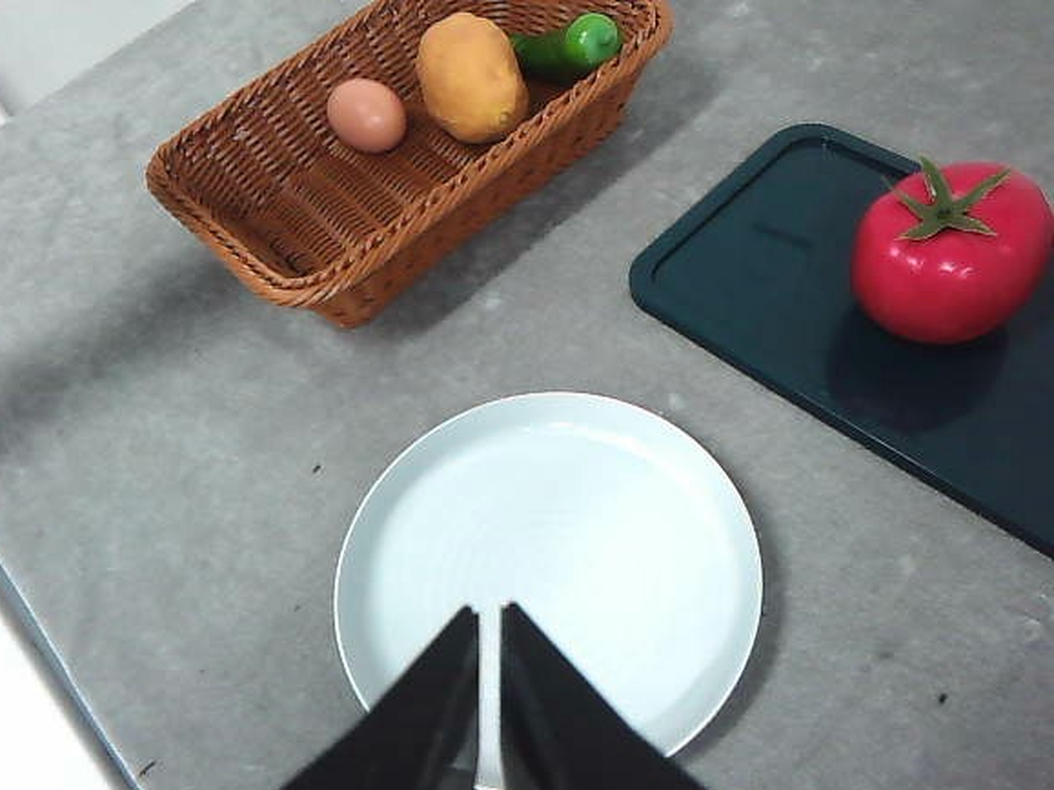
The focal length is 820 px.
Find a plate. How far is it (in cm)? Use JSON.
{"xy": [548, 579], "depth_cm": 37.1}
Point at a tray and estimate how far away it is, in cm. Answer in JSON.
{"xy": [836, 328], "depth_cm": 40.9}
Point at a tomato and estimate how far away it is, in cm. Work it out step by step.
Pixel: (949, 253)
Edges: (947, 342), (956, 162)
Span in pixels = sqrt((956 - 947)**2 + (342 - 162)**2) = 180 px
True span ~ 8.1 cm
Distance from the camera = focal length * true span / span in pixels = 820 * 8.1 / 180 = 36.9 cm
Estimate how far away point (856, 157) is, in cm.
46.6
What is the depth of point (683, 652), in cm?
34.1
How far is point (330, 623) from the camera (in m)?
0.385
